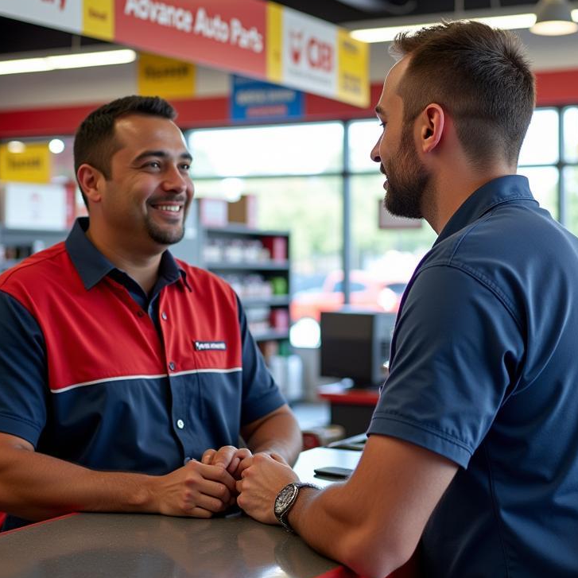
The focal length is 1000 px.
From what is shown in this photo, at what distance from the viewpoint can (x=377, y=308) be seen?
486 inches

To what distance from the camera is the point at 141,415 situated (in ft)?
7.19

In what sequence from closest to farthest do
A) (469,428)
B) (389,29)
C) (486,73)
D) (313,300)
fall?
(469,428), (486,73), (389,29), (313,300)

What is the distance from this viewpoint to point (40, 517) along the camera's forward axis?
6.75 feet

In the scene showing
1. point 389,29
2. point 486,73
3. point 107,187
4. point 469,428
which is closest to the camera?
point 469,428

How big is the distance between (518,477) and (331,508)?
27cm

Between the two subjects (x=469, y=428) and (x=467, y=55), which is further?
(x=467, y=55)

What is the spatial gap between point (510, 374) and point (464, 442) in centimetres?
12

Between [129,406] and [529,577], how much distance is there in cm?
107

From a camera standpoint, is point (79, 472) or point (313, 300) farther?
point (313, 300)

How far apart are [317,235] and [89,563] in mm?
11357

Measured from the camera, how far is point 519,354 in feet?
4.28

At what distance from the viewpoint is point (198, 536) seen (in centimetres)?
163

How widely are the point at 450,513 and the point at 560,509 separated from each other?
16 centimetres

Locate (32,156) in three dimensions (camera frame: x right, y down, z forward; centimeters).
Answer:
(-356, -184, 1408)

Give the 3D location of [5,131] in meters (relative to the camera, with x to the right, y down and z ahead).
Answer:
(-4.02, -2.23, 14.42)

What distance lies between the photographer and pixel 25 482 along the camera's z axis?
200 centimetres

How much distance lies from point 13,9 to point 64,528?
4.11 m

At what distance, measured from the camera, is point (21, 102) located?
1423cm

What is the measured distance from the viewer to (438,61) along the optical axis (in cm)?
153

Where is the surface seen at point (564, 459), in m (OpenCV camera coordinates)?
(0.38, 0.23, 1.34)

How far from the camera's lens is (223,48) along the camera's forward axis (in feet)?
22.9

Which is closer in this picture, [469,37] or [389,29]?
[469,37]
